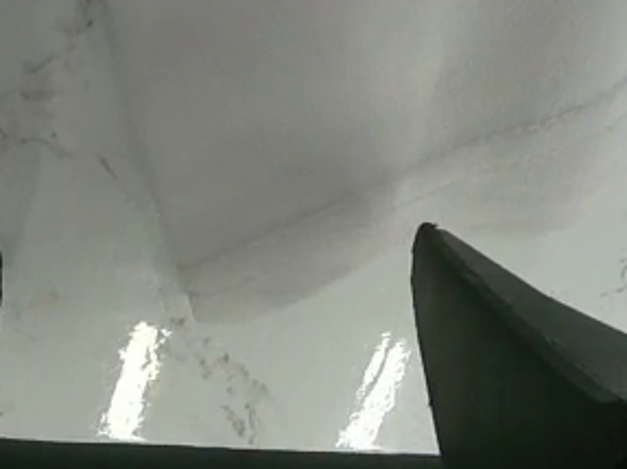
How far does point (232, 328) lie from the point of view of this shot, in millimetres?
172 millimeters
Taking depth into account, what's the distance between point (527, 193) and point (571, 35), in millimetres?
33 millimeters
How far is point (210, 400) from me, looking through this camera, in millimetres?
181 millimeters
